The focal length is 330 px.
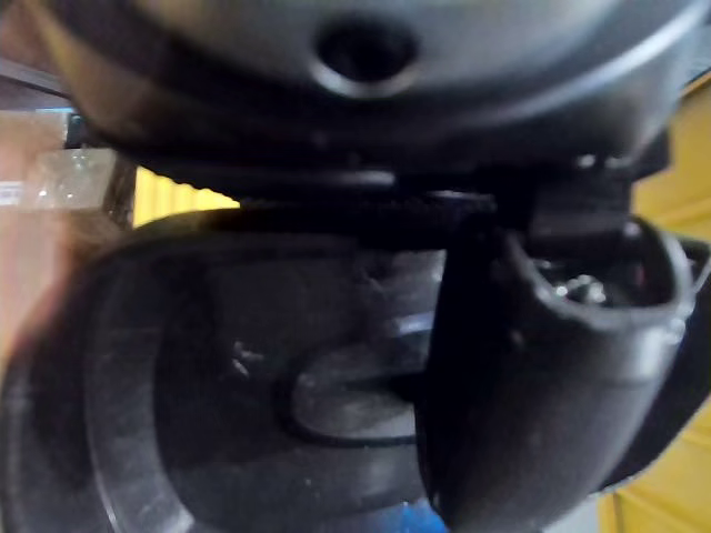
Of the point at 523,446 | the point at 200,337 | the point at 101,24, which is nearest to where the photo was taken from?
the point at 101,24

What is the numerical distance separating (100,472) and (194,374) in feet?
0.11

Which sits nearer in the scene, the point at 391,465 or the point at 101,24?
the point at 101,24

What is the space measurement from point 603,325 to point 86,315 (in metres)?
0.10

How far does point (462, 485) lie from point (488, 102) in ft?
0.25

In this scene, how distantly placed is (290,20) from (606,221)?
53mm

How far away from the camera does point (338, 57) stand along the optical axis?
41 millimetres

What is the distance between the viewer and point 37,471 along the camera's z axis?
7.0 cm

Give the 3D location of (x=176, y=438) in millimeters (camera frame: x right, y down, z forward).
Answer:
(-55, 43, 94)

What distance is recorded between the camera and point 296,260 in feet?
0.26

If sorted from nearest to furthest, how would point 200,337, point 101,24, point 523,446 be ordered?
point 101,24, point 523,446, point 200,337

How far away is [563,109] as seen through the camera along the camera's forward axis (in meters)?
0.04

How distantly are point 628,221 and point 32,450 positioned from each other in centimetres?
12.4

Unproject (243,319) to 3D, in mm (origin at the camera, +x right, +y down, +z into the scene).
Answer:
(-33, 9, 86)

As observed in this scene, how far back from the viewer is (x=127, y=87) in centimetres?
4.7

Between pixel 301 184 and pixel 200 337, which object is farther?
pixel 200 337

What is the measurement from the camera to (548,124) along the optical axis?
0.151 ft

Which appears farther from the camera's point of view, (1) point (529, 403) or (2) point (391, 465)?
(2) point (391, 465)

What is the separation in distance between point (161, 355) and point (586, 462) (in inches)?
3.84

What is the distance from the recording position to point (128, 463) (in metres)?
0.09

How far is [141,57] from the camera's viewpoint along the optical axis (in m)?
0.04

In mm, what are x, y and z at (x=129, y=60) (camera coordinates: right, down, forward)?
(-32, -30, 44)

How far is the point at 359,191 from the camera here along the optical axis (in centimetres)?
6.1
